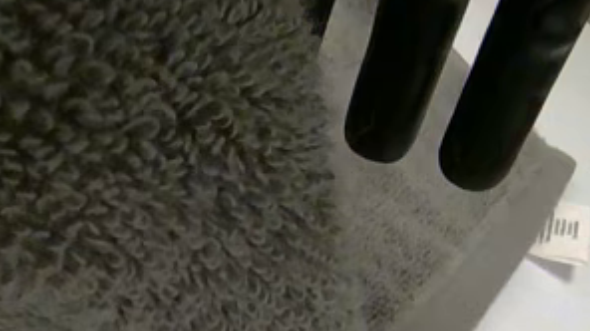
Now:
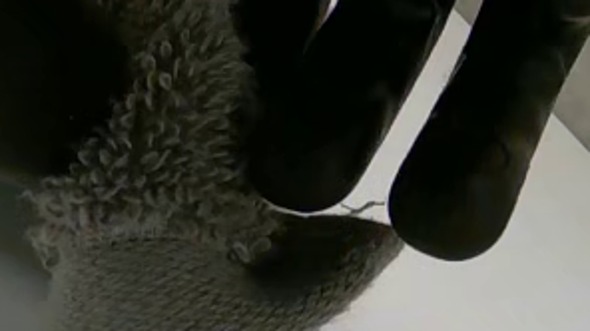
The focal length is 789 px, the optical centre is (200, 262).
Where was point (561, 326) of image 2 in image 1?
out of view
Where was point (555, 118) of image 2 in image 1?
out of view
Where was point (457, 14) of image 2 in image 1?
out of view
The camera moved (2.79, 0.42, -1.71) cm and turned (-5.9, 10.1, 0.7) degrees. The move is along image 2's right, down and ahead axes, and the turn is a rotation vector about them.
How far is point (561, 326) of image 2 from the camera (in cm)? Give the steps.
Same point in image 1: out of view, so can't triangulate
Depth by eye ≈ 39.1 cm
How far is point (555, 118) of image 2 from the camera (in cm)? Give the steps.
Same point in image 1: out of view, so can't triangulate
Depth by eye ≈ 61.9 cm
